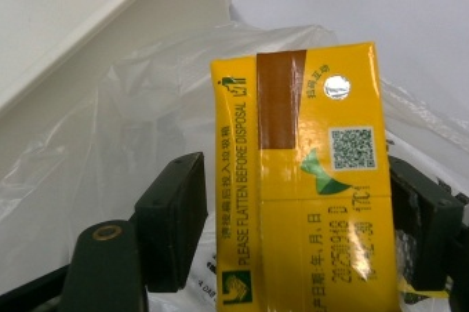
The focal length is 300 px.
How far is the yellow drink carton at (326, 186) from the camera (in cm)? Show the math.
True size ≈ 3.8 cm
Edge pixels: (215, 189), (389, 185)
Size in pixels = √((389 − 215)² + (189 − 185)²) = 174 px
Distance from the camera = focal length × true size ÷ size in pixels = 300 × 3.8 ÷ 174 = 6.6 cm
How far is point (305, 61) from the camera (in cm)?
7.1
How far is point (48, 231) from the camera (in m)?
0.134
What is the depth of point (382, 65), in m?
0.183
